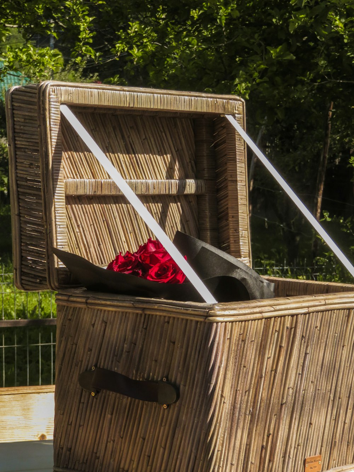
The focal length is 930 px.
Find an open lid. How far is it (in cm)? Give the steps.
Pixel: (142, 153)
Opposite edges: (12, 187), (244, 159)
Span in the image = sqrt((244 - 12)^2 + (187 - 159)^2) = 234 px
Actual span ≈ 63.5 cm
Distance = focal length * actual span / span in the image = 930 * 63.5 / 234 = 252.4 cm
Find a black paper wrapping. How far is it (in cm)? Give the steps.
Pixel: (199, 259)
Opposite edges: (71, 273), (273, 284)
Span in the image = sqrt((273 - 71)^2 + (284 - 273)^2) = 202 px
Actual span ≈ 46.6 cm
Distance = focal length * actual span / span in the image = 930 * 46.6 / 202 = 214.5 cm
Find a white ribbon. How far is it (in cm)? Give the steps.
Pixel: (138, 205)
Opposite edges: (62, 104), (212, 301)
Span in the image = sqrt((212 - 62)^2 + (301 - 104)^2) = 248 px
Actual span ≈ 57.1 cm
Distance = focal length * actual span / span in the image = 930 * 57.1 / 248 = 214.1 cm
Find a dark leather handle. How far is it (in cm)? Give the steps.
Pixel: (129, 386)
Opposite edges: (79, 376), (178, 396)
Span in the image = sqrt((178 - 79)^2 + (396 - 376)^2) = 101 px
Actual span ≈ 21.9 cm
Distance = focal length * actual span / span in the image = 930 * 21.9 / 101 = 201.7 cm
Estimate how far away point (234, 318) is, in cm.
192.3
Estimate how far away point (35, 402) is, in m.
2.552
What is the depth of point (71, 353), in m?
2.188
